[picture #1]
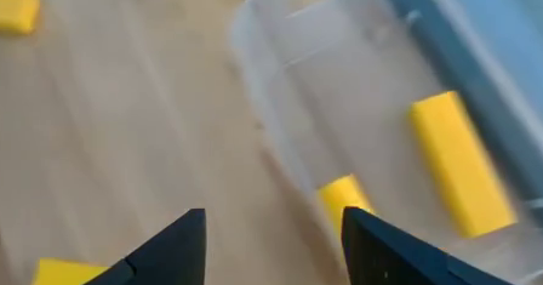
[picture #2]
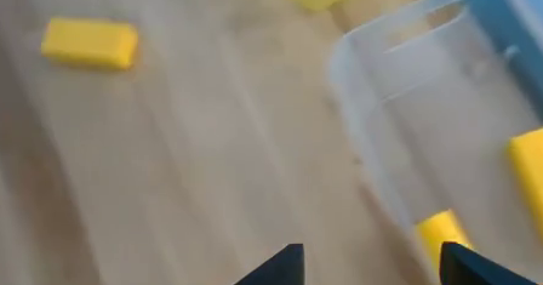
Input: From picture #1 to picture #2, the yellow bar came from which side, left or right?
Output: left
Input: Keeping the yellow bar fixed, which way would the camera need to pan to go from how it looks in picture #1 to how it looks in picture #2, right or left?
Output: left
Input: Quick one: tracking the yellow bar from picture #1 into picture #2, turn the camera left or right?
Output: right
